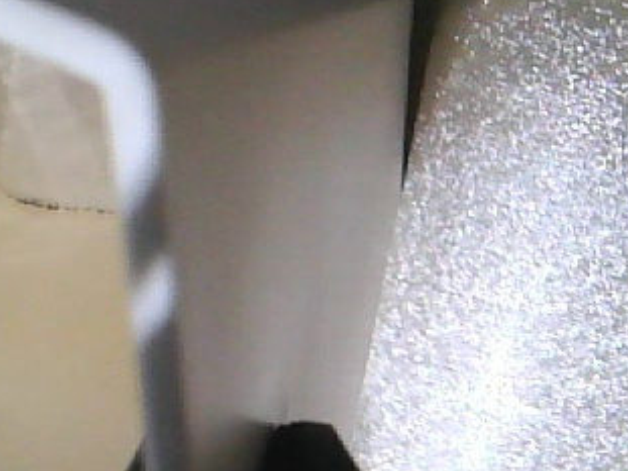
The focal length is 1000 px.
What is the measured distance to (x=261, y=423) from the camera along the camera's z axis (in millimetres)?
107

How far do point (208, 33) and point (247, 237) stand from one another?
0.02 m

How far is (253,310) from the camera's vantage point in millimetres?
94

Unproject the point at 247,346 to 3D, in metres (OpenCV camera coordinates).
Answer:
(-0.006, 0.010, 0.093)

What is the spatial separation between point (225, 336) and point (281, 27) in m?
0.03

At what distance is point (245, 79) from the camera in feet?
0.27

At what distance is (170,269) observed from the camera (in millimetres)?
67

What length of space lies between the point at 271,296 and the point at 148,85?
4.5cm

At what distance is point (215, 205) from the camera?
7.5 cm

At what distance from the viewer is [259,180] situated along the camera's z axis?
0.09 meters

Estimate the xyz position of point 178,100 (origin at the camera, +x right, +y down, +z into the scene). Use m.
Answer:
(-0.009, -0.009, 0.065)

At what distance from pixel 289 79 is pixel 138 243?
3.7 centimetres

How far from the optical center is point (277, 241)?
0.329 ft

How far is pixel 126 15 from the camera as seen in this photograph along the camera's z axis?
0.226 feet

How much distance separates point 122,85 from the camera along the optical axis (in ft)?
0.20

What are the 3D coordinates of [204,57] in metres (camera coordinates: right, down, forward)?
(-0.008, -0.013, 0.070)
